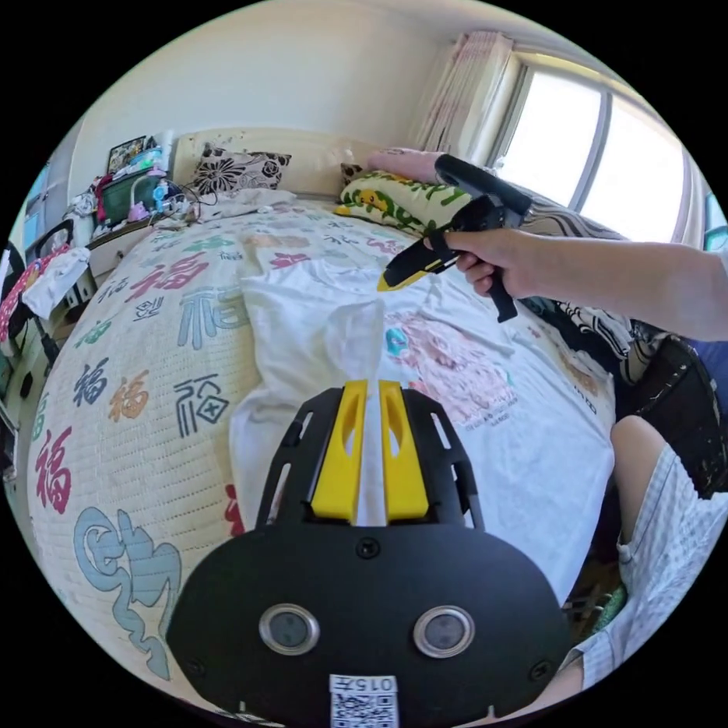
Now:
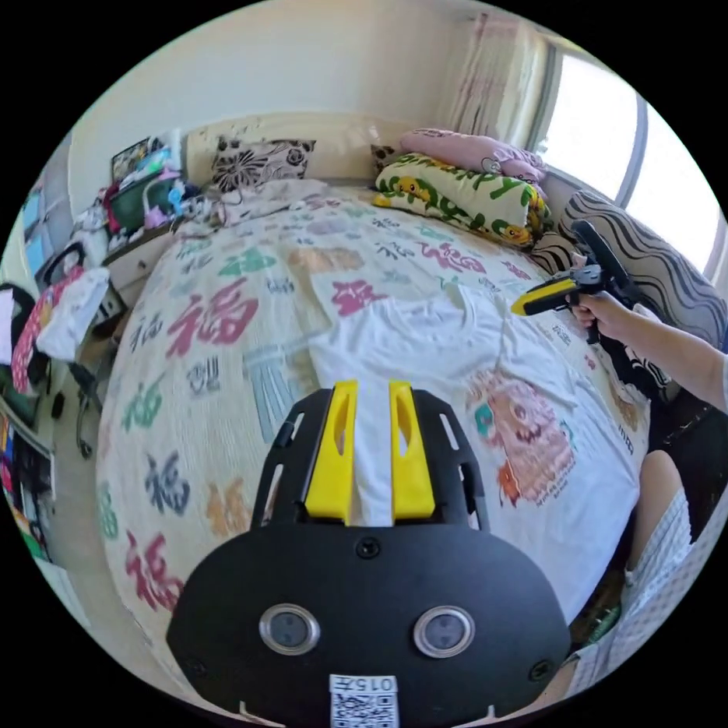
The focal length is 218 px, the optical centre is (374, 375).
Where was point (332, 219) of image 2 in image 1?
[292, 220]
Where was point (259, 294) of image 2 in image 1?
[211, 260]
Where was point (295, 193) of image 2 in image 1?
[265, 199]
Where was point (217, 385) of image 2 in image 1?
[157, 312]
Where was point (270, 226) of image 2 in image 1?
[237, 222]
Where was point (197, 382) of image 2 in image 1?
[142, 311]
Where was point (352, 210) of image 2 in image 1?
[313, 215]
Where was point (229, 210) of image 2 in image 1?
[203, 209]
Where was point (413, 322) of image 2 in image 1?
[339, 278]
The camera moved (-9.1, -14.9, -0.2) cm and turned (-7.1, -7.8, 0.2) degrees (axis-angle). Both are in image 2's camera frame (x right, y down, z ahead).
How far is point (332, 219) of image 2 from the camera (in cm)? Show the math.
In image 1: (292, 220)
Lens distortion: too large to triangulate
Depth by eye ≈ 70.6 cm
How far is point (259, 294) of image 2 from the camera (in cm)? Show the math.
In image 1: (211, 260)
Lens distortion: too large to triangulate
Depth by eye ≈ 39.8 cm
